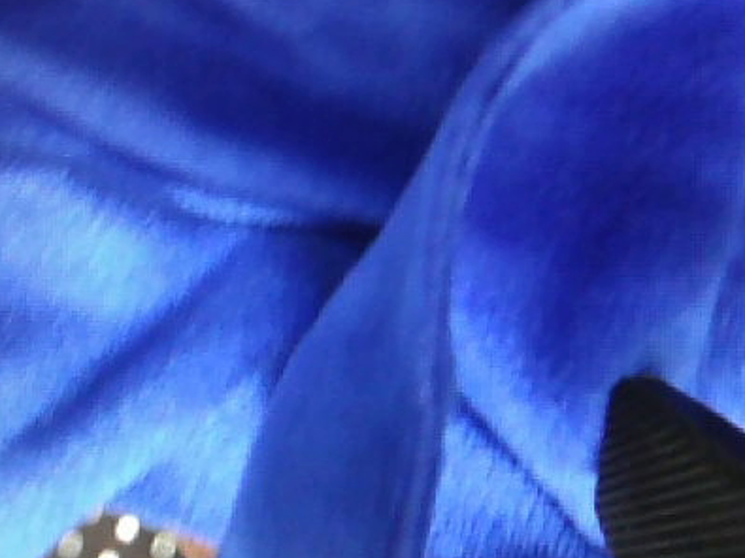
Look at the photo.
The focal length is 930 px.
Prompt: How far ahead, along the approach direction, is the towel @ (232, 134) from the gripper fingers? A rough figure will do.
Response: 4 cm ahead.

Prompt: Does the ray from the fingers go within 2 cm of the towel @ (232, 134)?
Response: No

